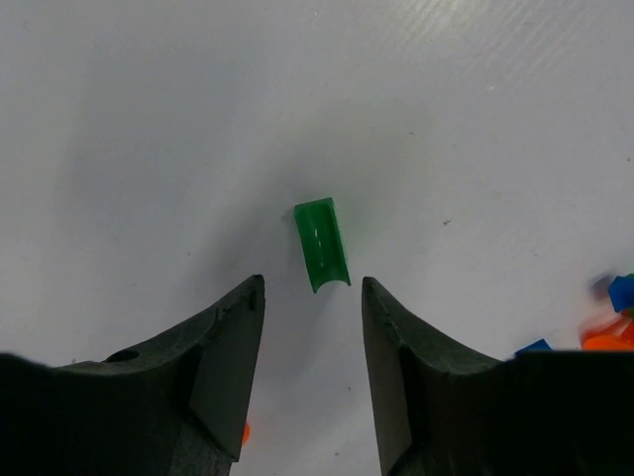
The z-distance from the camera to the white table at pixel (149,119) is 14.2 centimeters.
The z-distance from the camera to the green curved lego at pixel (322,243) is 15.9 centimeters.
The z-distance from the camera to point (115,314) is 18.2 centimeters.
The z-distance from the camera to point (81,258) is 16.8 centimeters.
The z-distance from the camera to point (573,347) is 20.1 centimeters.
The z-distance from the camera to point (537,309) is 18.8 centimeters.
